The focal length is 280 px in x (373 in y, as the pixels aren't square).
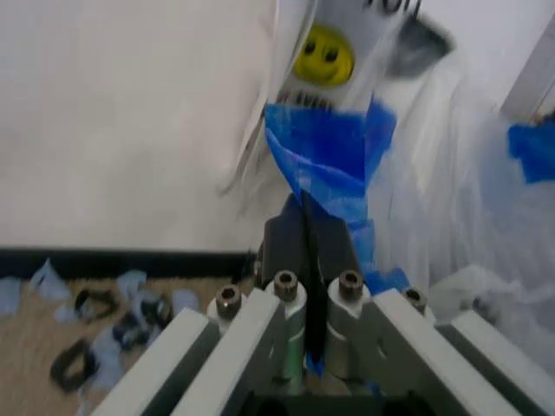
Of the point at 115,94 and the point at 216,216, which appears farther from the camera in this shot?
the point at 216,216

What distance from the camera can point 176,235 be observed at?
527 millimetres

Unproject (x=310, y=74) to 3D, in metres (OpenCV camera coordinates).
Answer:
(0.055, -0.157, 0.437)

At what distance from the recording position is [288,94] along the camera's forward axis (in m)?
0.43

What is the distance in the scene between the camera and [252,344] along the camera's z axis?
0.07m

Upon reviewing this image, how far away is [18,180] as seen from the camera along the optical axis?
400 millimetres

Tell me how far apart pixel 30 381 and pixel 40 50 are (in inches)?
13.01

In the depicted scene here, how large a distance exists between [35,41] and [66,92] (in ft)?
0.17

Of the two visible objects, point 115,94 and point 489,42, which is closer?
point 115,94

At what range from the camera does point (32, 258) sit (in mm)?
452

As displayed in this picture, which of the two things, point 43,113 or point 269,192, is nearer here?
point 43,113

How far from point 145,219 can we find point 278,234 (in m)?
0.44

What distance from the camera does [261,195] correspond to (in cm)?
54.2

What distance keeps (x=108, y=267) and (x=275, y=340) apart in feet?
1.71

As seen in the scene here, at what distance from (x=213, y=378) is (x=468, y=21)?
665 millimetres

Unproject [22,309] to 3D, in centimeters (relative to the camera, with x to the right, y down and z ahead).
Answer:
(-39.7, 11.8, 43.7)

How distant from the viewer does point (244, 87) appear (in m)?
0.44

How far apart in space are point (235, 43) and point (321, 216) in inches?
13.91

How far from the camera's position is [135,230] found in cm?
49.6

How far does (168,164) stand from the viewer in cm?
46.0

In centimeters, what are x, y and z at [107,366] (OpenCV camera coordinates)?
(-25.4, 17.8, 42.2)
